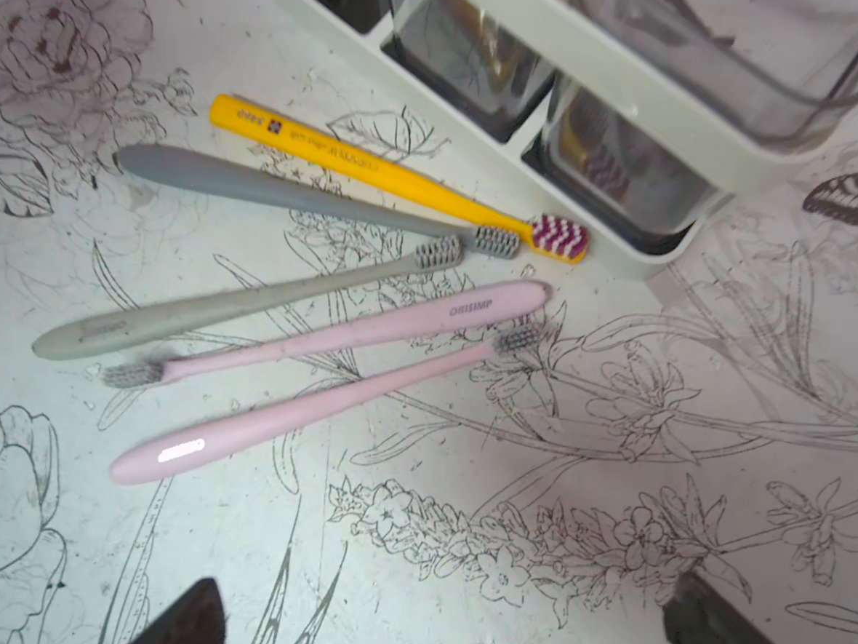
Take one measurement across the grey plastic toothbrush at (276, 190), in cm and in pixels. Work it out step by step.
Actual size ≈ 19.1 cm
Edge pixels: (116, 153), (520, 246)
Size in pixels = √((520 − 116)² + (246 − 153)²) = 415 px
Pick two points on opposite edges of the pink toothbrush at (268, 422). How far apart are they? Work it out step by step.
Actual size ≈ 18.9 cm
Edge pixels: (110, 475), (539, 332)
Size in pixels = √((539 − 110)² + (475 − 332)²) = 452 px
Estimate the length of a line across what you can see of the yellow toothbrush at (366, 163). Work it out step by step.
Actual size ≈ 17.6 cm
Edge pixels: (212, 104), (587, 248)
Size in pixels = √((587 − 212)² + (248 − 104)²) = 402 px
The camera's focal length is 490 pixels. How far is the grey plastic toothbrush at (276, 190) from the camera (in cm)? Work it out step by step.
Depth = focal length × actual size ÷ size in pixels = 490 × 19.1 ÷ 415 = 22.6 cm
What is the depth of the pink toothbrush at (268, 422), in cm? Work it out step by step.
Depth = focal length × actual size ÷ size in pixels = 490 × 18.9 ÷ 452 = 20.5 cm
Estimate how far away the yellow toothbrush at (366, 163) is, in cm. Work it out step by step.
Depth = focal length × actual size ÷ size in pixels = 490 × 17.6 ÷ 402 = 21.5 cm
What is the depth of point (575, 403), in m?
0.207
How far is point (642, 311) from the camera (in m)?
0.213
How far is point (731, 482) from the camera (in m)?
0.200
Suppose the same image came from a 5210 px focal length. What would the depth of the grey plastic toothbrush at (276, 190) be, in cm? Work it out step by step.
Depth = focal length × actual size ÷ size in pixels = 5210 × 19.1 ÷ 415 = 239.8 cm
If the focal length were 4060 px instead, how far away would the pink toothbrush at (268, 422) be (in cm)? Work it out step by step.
Depth = focal length × actual size ÷ size in pixels = 4060 × 18.9 ÷ 452 = 169.8 cm
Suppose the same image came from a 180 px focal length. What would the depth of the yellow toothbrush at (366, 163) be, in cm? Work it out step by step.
Depth = focal length × actual size ÷ size in pixels = 180 × 17.6 ÷ 402 = 7.9 cm
